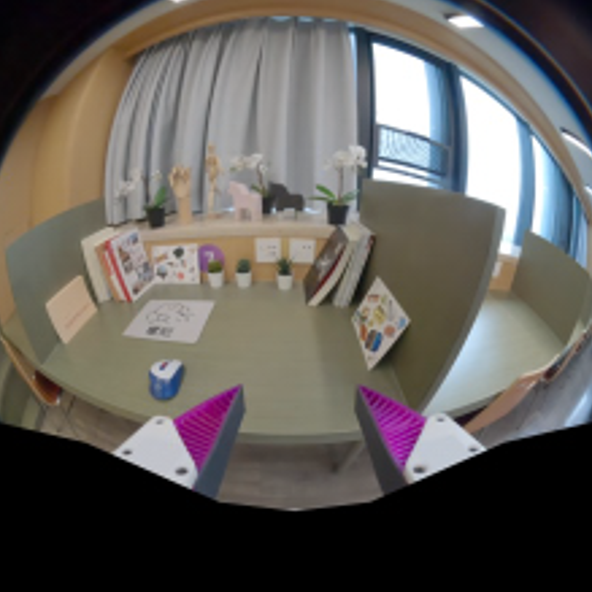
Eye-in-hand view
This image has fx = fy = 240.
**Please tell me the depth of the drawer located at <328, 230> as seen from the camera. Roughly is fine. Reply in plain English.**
I can't see the drawer here.

